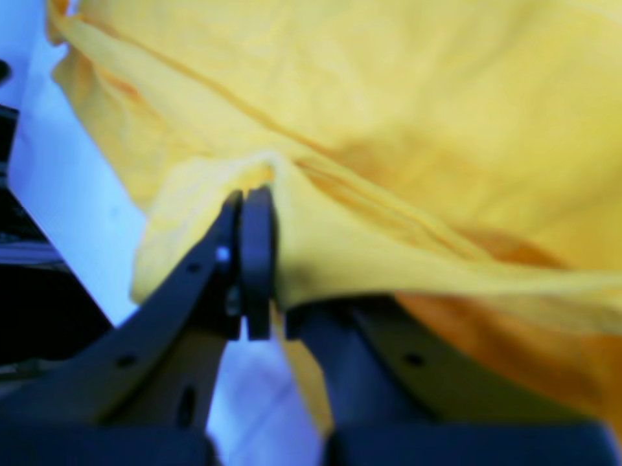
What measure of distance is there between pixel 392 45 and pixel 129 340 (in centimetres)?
17.7

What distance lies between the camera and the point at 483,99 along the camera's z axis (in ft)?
0.505

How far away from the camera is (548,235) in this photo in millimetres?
139

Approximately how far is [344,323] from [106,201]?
1.163ft

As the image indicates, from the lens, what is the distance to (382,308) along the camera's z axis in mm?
75

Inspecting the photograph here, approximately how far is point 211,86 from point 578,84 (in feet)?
0.699

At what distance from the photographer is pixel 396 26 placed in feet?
0.583

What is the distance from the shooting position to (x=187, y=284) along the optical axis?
2.98 inches

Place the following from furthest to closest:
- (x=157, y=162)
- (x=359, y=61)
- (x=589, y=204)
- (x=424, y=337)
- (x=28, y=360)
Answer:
(x=28, y=360) > (x=157, y=162) > (x=359, y=61) > (x=589, y=204) > (x=424, y=337)

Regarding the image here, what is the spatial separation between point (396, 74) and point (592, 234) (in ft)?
0.343

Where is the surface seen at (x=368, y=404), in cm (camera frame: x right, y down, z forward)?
(1.0, 3.2, 6.7)

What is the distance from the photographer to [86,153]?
389mm

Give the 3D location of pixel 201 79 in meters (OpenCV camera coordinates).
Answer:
(-0.084, -0.117, 0.263)

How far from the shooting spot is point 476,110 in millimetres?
155

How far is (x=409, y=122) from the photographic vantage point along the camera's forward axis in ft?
0.560

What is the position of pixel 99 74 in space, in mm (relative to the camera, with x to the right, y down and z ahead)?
(-230, -173, 361)

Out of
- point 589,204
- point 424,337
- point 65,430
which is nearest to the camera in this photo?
point 65,430

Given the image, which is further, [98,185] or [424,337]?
[98,185]

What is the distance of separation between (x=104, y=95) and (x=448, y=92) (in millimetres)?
356

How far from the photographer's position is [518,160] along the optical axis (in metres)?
0.146

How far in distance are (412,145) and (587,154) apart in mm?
62

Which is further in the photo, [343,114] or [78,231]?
[78,231]
